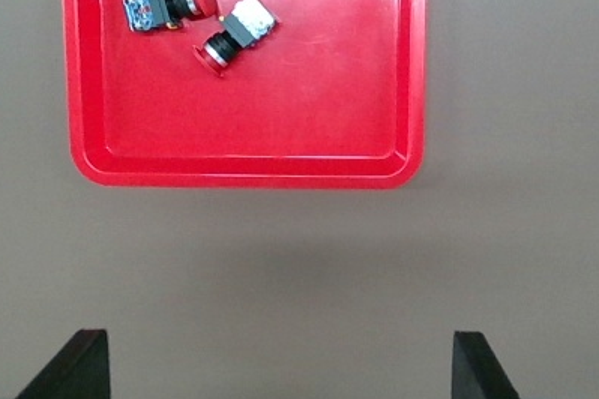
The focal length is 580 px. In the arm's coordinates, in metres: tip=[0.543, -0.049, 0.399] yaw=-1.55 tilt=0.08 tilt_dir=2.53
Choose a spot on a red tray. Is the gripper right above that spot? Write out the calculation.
Red tray: at (320, 105)
Going straight down, the gripper lands at: (329, 124)
Offset right in the image ≈ -0.008 m
Offset up in the image ≈ 0.018 m
Image right, in the arm's axes = (cos(yaw), sin(yaw)) = (cos(-1.55), sin(-1.55)) = (0.021, -1.000)
Image up, in the arm's axes = (-sin(yaw), cos(yaw)) = (1.000, 0.021)
Move = offset right × image right + offset up × image up = -0.008 × (0.021, -1.000) + 0.018 × (1.000, 0.021) = (0.018, 0.008) m
Goal = tip + move = (0.543, -0.049) + (0.018, 0.008) = (0.561, -0.041) m
Distance to move = √(0.018² + 0.008²) = 0.01970 m
Lined up (within 0.02 m)? 0.01970 < 0.02, so yes
